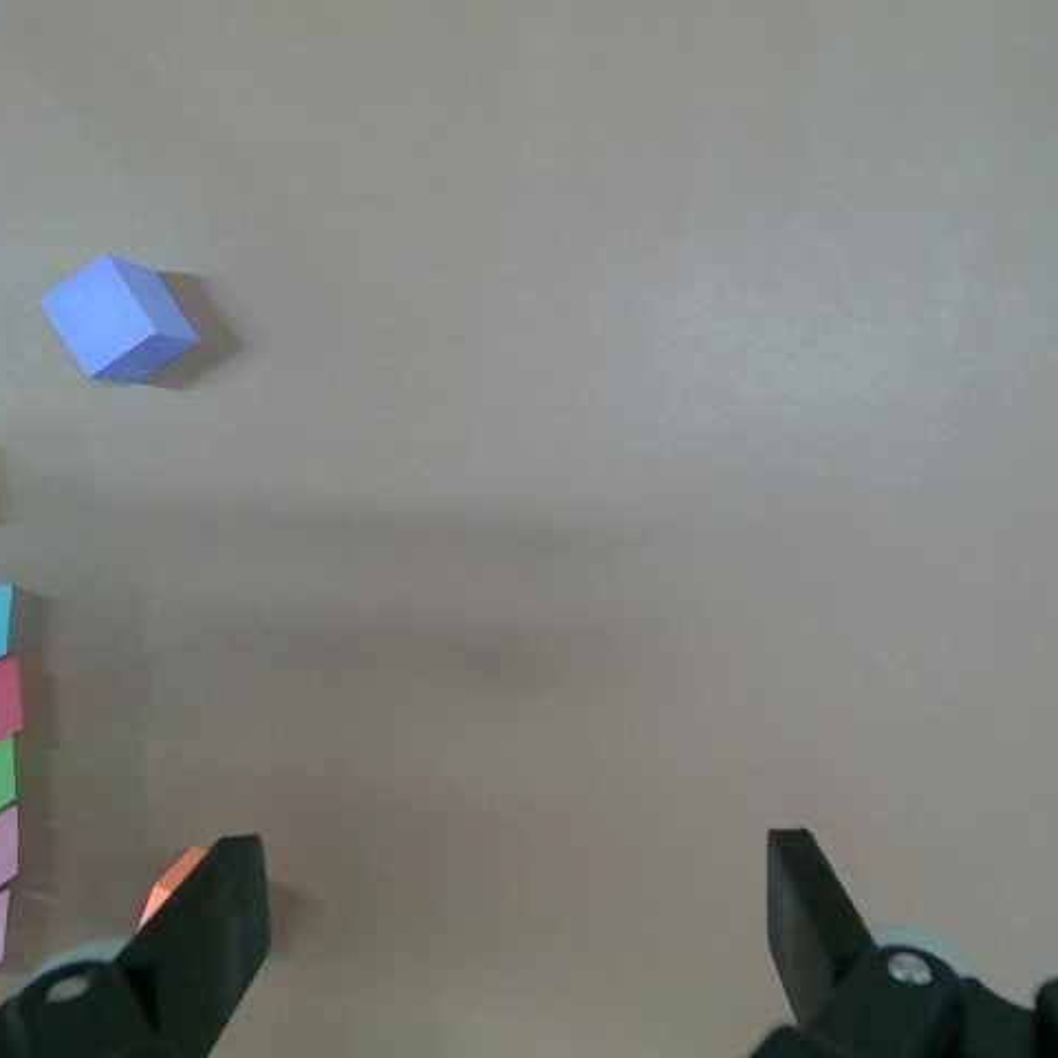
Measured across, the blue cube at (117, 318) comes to 78 millimetres.
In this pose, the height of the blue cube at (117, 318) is 64 millimetres.
